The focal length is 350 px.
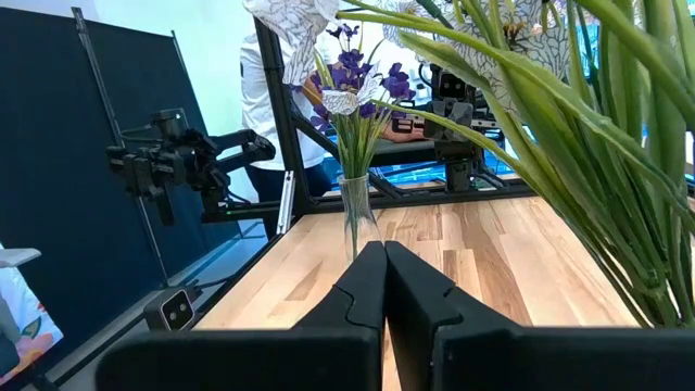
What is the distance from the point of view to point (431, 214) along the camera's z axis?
27.81 inches

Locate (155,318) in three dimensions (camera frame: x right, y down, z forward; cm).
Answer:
(-23.3, 14.4, 41.0)

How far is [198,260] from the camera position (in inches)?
107.41

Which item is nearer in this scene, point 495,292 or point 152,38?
point 495,292

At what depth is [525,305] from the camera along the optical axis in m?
0.388

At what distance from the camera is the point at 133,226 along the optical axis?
220.3 cm

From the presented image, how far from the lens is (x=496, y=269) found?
1.533ft

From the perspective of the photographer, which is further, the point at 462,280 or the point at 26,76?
the point at 26,76

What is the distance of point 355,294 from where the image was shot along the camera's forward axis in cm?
7.1

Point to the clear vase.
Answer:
[358, 218]

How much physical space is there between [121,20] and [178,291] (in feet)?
8.543

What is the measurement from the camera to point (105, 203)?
203.6 cm

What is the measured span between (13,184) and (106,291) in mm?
736

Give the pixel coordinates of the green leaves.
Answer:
(565,109)

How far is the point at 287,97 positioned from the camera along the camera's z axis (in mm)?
759

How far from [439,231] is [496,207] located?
0.483 ft

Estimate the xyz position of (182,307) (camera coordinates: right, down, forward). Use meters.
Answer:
(-0.215, 0.141, 0.440)

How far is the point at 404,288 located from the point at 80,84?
2486 mm

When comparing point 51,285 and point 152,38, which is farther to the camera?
point 152,38
